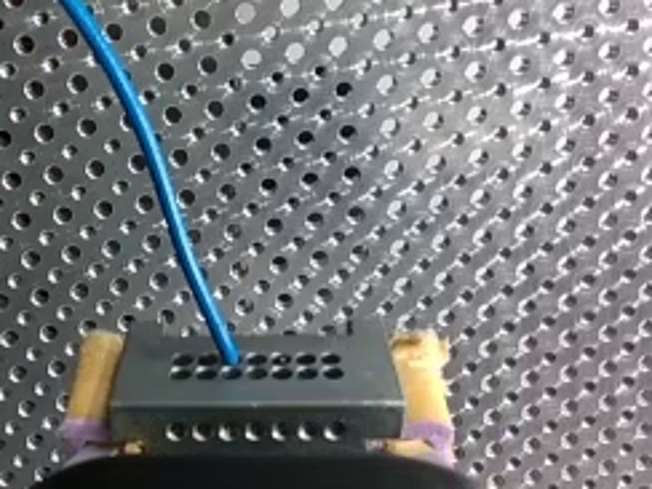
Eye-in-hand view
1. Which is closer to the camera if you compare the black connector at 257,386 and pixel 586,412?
the black connector at 257,386
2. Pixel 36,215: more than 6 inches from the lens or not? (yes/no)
yes
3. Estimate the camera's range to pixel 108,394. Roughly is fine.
approx. 5 inches
